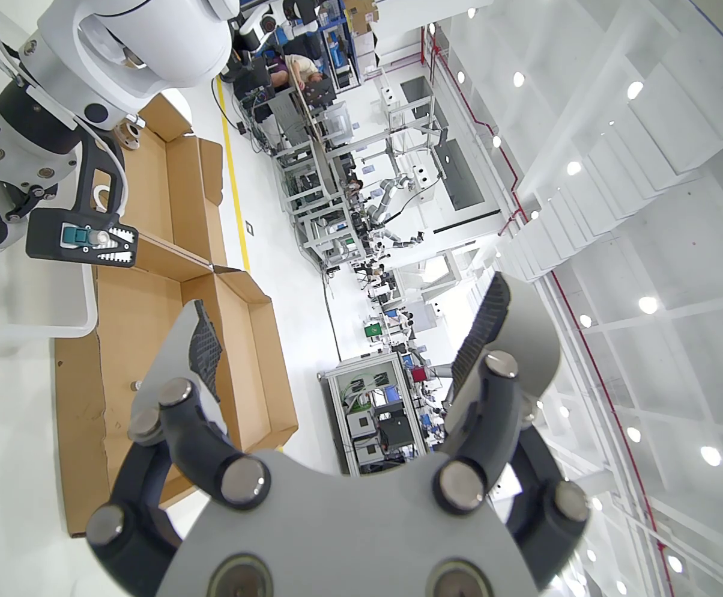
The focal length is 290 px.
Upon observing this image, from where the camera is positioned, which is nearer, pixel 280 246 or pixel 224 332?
pixel 224 332

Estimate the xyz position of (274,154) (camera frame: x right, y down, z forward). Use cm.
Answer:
(-121.4, -195.2, 377.4)

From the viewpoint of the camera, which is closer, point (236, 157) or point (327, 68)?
point (236, 157)

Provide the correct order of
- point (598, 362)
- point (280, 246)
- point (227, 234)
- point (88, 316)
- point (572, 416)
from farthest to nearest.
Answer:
point (572, 416), point (598, 362), point (280, 246), point (227, 234), point (88, 316)

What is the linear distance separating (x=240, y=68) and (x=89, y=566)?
3844mm

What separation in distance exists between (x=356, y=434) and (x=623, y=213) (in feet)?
11.335

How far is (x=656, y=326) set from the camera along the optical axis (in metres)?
3.420

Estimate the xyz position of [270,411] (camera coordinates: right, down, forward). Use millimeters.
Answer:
(-209, 253, 651)

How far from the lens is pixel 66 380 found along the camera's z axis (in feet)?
0.876

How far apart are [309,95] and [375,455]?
4156mm

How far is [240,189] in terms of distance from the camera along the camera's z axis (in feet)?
8.322

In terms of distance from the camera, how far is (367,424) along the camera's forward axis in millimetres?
2953

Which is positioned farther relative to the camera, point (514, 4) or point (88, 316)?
point (514, 4)

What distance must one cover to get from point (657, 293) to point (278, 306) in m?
4.346

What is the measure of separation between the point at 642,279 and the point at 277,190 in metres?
4.703

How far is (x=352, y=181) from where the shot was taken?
13.870 ft

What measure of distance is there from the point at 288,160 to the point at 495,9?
382.9cm

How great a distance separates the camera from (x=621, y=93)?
2.638m

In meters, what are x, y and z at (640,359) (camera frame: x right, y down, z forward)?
(3.867, 0.854, 3.842)

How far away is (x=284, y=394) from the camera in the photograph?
678 mm

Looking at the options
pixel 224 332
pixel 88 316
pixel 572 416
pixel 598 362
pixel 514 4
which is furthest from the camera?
pixel 572 416

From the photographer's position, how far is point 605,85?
2676mm

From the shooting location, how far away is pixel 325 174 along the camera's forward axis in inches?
148.51
